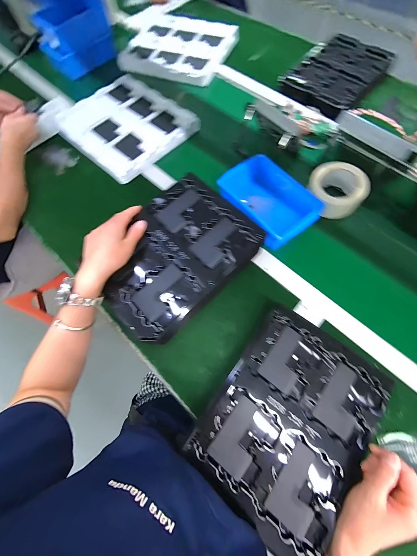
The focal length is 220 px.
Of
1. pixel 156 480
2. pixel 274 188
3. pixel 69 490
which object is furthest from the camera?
pixel 274 188

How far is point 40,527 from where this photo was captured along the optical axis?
0.542ft

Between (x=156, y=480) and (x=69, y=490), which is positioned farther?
(x=156, y=480)

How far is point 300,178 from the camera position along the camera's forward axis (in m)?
0.575

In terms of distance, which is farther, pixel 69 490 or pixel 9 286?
pixel 9 286

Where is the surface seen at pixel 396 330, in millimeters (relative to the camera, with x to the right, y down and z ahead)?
(384, 107, 447)

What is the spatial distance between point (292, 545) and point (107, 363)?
0.539m

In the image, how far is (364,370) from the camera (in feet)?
1.160

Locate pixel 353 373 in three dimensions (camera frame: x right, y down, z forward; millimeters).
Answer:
(235, 155, 355)

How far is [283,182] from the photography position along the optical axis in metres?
0.494

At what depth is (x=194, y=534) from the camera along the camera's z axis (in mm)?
208

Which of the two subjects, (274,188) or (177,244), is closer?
(177,244)

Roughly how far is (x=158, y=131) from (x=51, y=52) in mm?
520

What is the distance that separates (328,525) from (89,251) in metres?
0.522

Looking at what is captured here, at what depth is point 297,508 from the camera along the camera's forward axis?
0.300 meters

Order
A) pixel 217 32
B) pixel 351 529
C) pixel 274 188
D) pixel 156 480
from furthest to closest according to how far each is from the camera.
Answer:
pixel 217 32, pixel 274 188, pixel 351 529, pixel 156 480

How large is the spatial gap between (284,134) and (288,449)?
24.28 inches

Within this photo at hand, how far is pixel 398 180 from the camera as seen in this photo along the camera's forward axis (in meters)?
0.565

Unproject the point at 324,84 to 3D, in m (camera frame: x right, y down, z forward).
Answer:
(0.337, -0.562, 0.637)

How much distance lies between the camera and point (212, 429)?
1.089 feet

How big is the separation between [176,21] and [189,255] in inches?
38.19

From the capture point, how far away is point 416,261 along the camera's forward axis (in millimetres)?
515

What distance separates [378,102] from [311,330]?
0.710 meters
